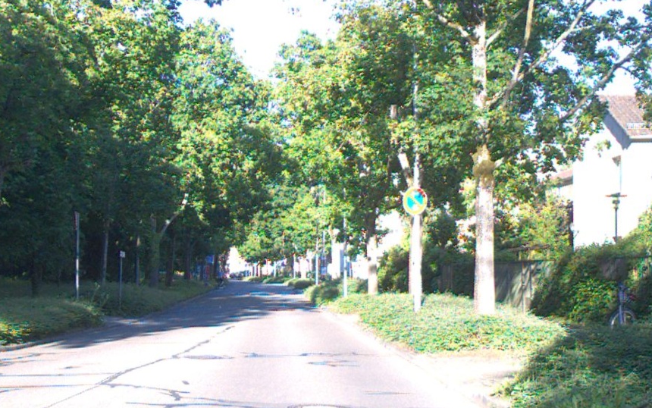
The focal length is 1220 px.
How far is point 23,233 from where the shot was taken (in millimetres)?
47070

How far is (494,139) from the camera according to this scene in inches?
994

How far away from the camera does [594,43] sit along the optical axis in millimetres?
27408

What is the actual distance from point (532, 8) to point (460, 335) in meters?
6.70

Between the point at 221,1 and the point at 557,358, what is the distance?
22353 mm

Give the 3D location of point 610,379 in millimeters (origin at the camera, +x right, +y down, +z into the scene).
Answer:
(2876, 1693, 12409)

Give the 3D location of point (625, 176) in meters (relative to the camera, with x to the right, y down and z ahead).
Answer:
(11.38, -1.00, 47.00)

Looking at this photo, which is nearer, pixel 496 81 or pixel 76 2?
pixel 496 81

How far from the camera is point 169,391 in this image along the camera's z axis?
1515 cm

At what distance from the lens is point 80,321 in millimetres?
32900

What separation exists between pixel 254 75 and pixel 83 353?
51.5 meters

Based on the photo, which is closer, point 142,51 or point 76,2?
point 142,51

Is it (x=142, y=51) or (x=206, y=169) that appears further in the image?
(x=206, y=169)

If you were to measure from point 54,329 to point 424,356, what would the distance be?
37.8 feet

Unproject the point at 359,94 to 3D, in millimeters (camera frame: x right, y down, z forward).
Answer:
(1057, -3293, 38984)

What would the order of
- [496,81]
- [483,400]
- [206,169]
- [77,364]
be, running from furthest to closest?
1. [206,169]
2. [496,81]
3. [77,364]
4. [483,400]

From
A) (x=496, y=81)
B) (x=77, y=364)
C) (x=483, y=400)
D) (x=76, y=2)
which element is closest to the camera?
(x=483, y=400)

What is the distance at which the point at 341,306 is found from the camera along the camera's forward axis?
46507 mm

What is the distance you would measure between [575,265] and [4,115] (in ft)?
52.4

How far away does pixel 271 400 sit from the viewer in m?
14.7

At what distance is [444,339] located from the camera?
2261cm

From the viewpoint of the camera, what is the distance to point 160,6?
30.8 m

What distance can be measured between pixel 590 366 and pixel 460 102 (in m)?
12.1
